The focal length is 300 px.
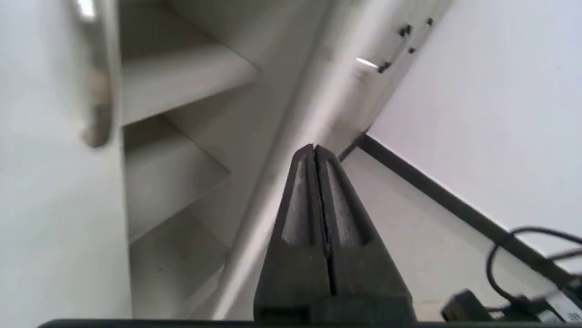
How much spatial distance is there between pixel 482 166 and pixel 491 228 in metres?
0.253

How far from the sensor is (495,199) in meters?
1.058

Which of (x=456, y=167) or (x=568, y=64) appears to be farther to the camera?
(x=456, y=167)

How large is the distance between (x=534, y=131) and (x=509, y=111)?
0.097m

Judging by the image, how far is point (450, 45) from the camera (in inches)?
35.99

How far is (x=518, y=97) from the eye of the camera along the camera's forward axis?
89.3 centimetres

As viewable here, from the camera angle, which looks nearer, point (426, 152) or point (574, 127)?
point (574, 127)

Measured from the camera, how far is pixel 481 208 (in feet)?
3.596

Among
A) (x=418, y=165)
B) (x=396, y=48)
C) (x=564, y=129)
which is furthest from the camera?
(x=418, y=165)

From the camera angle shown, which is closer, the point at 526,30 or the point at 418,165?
the point at 526,30

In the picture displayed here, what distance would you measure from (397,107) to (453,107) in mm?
182

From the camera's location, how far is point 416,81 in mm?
1015

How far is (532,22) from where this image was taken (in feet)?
2.616

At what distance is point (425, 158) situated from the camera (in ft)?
3.724

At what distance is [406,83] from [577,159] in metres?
0.561

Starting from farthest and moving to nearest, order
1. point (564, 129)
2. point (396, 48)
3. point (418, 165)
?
point (418, 165), point (564, 129), point (396, 48)

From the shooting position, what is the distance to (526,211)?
3.346ft

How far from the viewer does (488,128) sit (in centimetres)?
97.2

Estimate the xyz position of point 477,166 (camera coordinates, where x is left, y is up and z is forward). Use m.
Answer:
(-0.670, 0.002, 1.045)

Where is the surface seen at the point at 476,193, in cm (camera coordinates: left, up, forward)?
(-69.3, -9.9, 108.7)

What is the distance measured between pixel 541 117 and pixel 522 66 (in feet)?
0.569

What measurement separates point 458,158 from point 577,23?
1.567ft

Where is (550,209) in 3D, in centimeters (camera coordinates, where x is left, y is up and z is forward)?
(-88.0, -14.2, 98.6)
